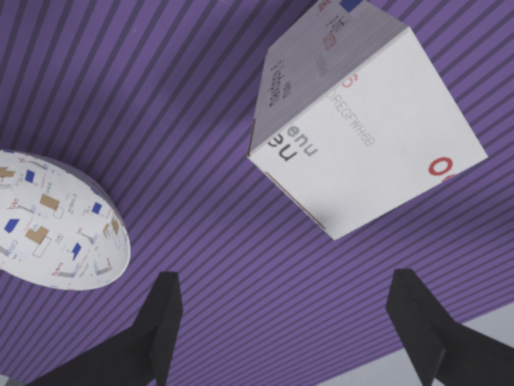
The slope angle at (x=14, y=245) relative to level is 51°.
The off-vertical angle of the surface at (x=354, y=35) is 0°.
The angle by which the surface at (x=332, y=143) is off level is 0°.
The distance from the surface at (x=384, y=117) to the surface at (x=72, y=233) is 36.8cm.
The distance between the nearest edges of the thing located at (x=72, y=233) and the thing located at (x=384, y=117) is 17.3cm.
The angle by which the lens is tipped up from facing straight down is 37°.
